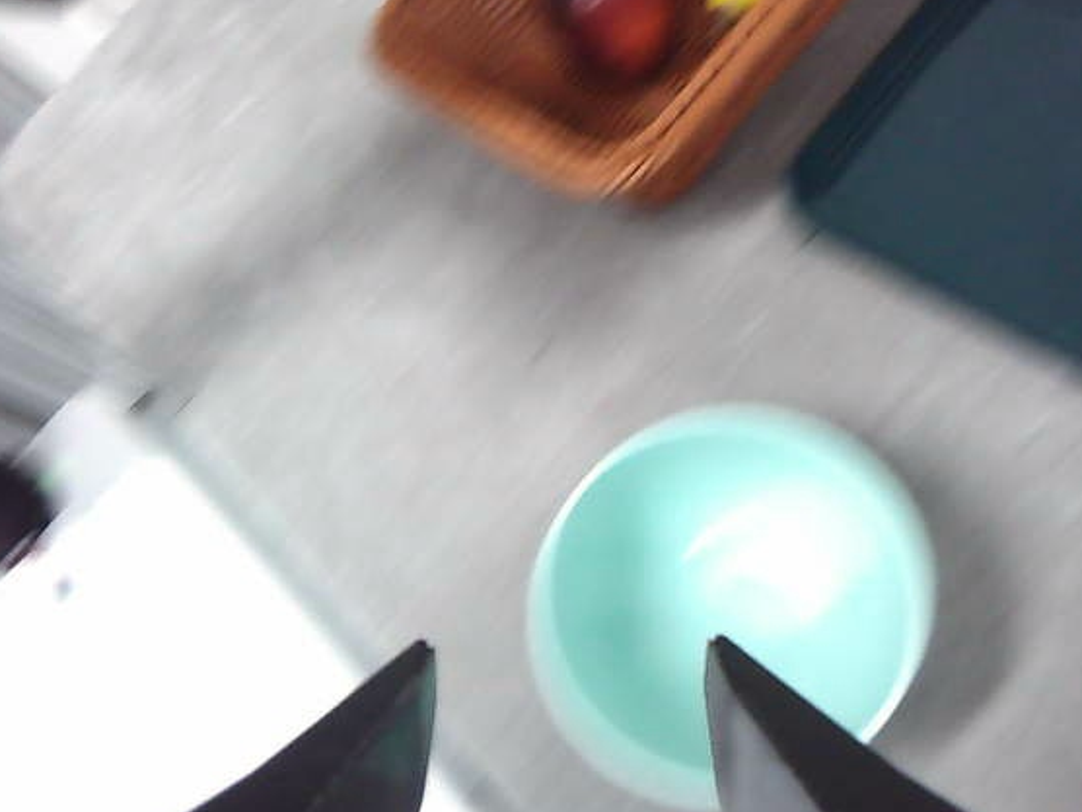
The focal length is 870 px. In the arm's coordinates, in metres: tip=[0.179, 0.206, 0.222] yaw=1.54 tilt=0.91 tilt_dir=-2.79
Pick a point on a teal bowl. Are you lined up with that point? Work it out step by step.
Teal bowl: pixel (752, 526)
Going straight down, the gripper lands at: (829, 794)
Offset right in the image: about -0.015 m
Offset up in the image: about 0.094 m
Image right, in the arm's axes = (cos(yaw), sin(yaw)) = (cos(1.54), sin(1.54)) = (0.031, 1.000)
Image up, in the arm's axes = (-sin(yaw), cos(yaw)) = (-1.000, 0.031)
Move = offset right * image right + offset up * image up = -0.015 * (0.031, 1.000) + 0.094 * (-1.000, 0.031) = (-0.094, -0.012) m
Goal = tip + move = (0.179, 0.206) + (-0.094, -0.012) = (0.085, 0.194) m
Distance to move = sqrt((-0.094)^2 + (-0.012)^2) = 0.095 m
Lined up (within 0.02 m)? 0.095 >= 0.02, so no
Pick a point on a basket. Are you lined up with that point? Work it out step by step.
Basket: pixel (487, 59)
Going straight down, the gripper lands at: (829, 794)
Offset right in the image: about -0.120 m
Offset up in the image: about 0.352 m
Image right, in the arm's axes = (cos(yaw), sin(yaw)) = (cos(1.54), sin(1.54)) = (0.031, 1.000)
Image up, in the arm's axes = (-sin(yaw), cos(yaw)) = (-1.000, 0.031)
Move = offset right * image right + offset up * image up = -0.120 * (0.031, 1.000) + 0.352 * (-1.000, 0.031) = (-0.356, -0.109) m
Goal = tip + move = (0.179, 0.206) + (-0.356, -0.109) = (-0.177, 0.097) m
Distance to move = sqrt((-0.356)^2 + (-0.109)^2) = 0.372 m
Lined up (within 0.02 m)? 0.372 >= 0.02, so no
